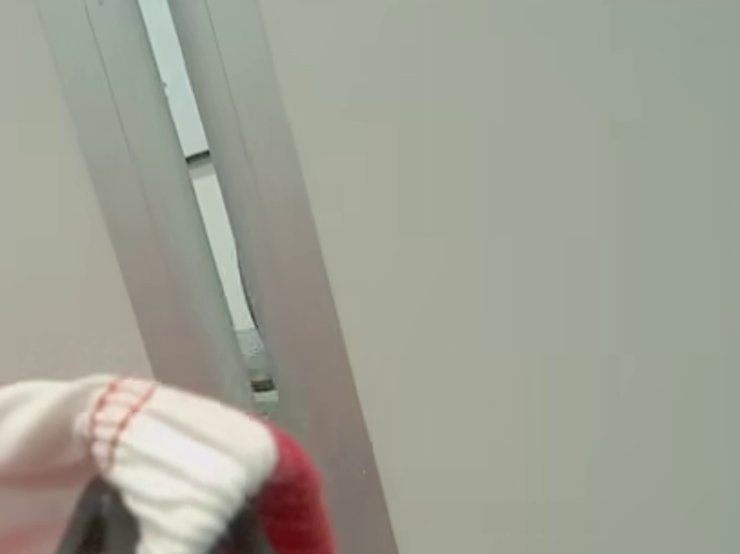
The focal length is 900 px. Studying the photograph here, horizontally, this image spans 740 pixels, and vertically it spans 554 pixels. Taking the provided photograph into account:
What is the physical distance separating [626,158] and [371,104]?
3.66 inches

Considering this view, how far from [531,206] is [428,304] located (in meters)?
0.05

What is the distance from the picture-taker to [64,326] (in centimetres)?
36.2

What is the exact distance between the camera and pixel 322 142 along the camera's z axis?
14.26 inches

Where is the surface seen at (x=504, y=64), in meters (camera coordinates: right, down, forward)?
(0.045, -0.075, 0.360)

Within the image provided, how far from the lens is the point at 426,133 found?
36.3 cm

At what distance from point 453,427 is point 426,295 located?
2.18 inches

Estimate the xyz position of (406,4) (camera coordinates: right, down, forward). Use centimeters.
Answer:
(1.1, -9.7, 35.7)

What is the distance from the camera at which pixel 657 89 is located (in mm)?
363

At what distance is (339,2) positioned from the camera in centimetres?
35.6

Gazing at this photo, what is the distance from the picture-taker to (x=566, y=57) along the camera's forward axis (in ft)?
1.18

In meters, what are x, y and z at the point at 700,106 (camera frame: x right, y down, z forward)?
(0.112, -0.057, 0.364)

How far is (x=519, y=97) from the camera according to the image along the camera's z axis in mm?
362

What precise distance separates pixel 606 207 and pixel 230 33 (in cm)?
15.3

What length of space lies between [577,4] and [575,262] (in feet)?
0.30

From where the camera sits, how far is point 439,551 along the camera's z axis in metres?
0.38

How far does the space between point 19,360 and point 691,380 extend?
266mm

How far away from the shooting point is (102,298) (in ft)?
1.19
